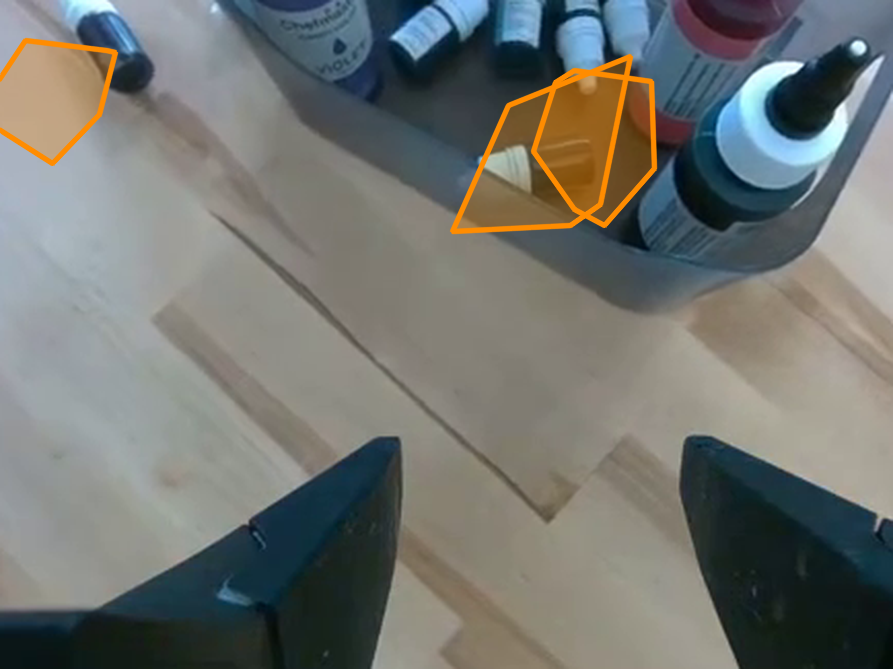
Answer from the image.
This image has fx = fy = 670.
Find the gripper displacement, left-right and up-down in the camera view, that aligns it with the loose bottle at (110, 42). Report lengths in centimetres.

15.5 cm to the left and 8.0 cm up, roughly.

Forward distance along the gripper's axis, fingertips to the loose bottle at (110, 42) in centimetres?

Around 17.9 cm forward.

